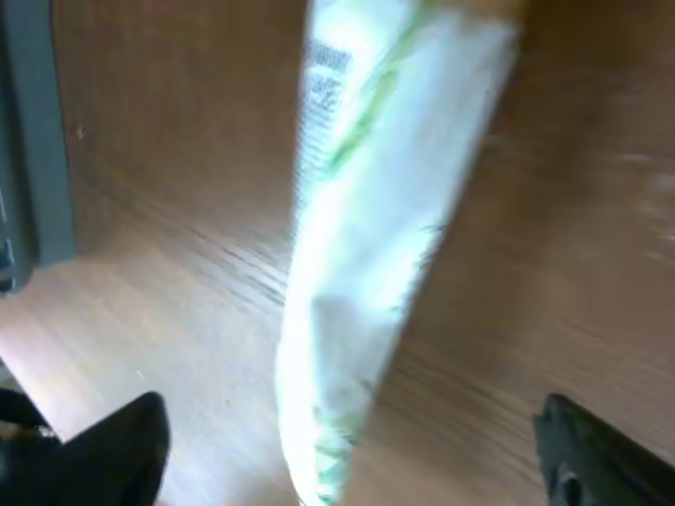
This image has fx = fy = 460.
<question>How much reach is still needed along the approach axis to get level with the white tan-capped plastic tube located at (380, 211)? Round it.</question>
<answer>around 4 centimetres</answer>
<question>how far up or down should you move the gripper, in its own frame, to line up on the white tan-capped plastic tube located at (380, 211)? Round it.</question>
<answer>3 centimetres up</answer>
